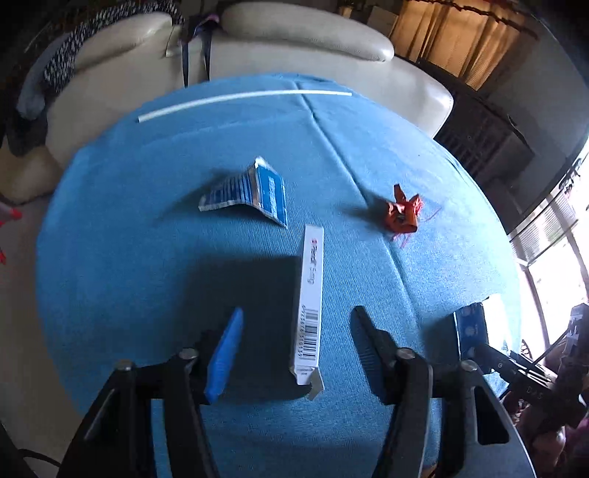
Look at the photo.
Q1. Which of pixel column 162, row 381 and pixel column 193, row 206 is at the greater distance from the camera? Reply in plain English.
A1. It's pixel column 193, row 206.

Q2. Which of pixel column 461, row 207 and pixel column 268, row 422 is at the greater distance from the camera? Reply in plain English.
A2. It's pixel column 461, row 207.

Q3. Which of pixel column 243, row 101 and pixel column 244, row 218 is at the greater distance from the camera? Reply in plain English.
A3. It's pixel column 243, row 101.

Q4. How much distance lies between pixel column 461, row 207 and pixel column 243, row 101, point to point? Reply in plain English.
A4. Just about 47.7 centimetres.

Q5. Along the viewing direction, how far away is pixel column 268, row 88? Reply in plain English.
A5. Roughly 43.7 centimetres.

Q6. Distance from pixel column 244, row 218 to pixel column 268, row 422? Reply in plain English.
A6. I'd say 18.1 centimetres.

